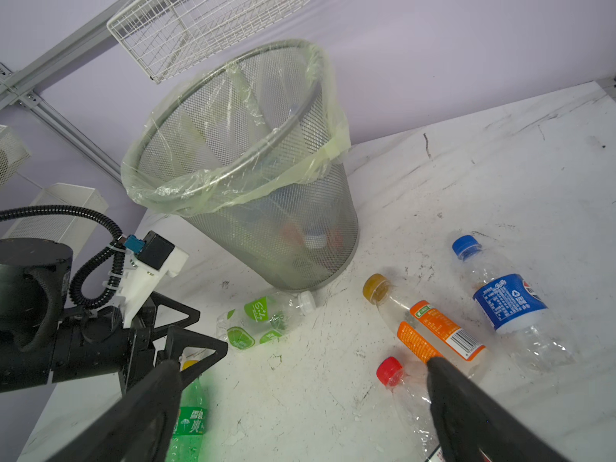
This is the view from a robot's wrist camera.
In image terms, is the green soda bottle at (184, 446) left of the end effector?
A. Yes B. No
A

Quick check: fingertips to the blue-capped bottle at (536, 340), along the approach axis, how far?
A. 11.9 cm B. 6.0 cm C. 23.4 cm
A

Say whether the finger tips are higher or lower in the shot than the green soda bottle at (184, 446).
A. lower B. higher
B

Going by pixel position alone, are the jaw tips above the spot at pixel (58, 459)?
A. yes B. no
A

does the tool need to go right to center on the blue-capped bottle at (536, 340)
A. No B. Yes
B

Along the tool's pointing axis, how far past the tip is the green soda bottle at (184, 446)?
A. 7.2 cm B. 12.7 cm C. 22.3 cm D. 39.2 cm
B

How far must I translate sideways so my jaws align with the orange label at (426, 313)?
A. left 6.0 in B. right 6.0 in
B

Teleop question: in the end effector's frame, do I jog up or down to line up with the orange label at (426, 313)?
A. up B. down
B

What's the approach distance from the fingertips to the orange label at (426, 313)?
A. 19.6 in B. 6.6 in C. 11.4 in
B

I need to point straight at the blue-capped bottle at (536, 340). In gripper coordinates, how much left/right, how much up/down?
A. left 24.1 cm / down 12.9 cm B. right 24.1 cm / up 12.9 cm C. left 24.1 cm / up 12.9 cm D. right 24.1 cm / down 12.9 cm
D

